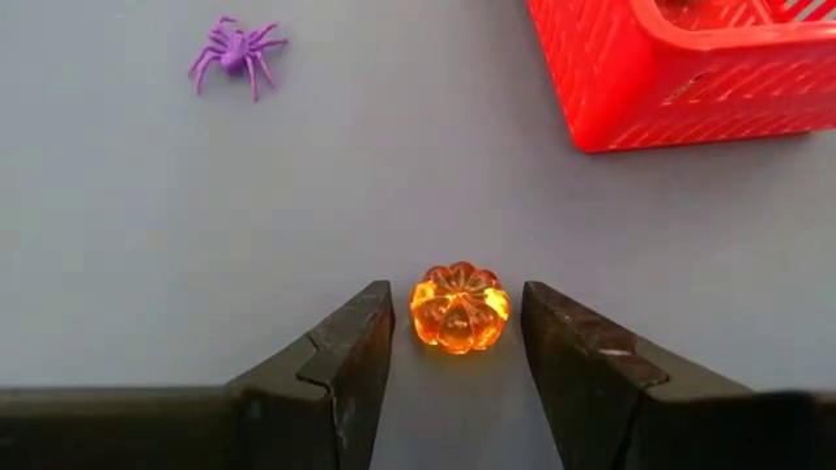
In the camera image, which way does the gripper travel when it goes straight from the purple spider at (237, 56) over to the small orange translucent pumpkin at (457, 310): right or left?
right
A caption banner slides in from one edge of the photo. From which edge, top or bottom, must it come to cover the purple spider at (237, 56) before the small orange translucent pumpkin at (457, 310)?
top
